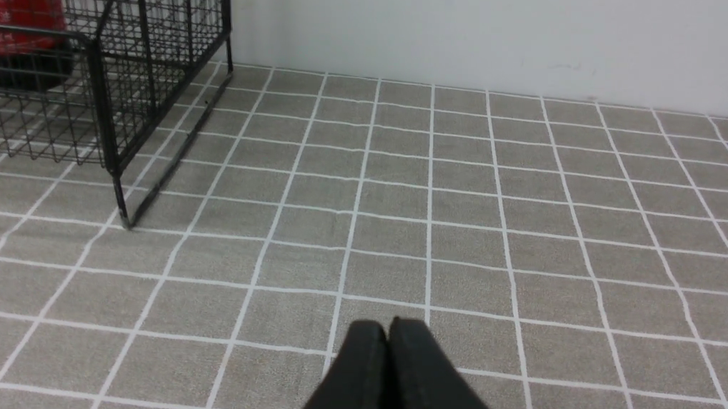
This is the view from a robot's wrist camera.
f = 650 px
Find the rack. Give the pixel, then the depth in centimetres.
[103, 96], 33.9 centimeters
Give the depth of point [390, 20] relative to the camera. I need it in centimetres. Just the number.
56.3
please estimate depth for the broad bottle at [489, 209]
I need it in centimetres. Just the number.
no broad bottle in this image
